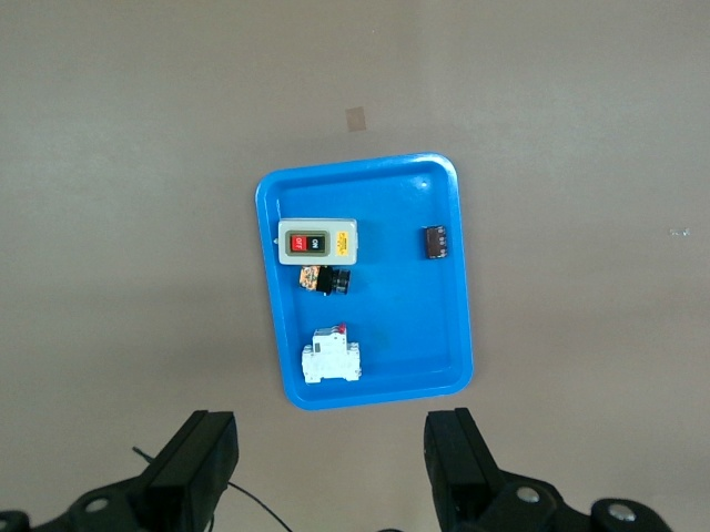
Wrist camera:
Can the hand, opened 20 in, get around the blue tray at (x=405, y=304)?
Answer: yes
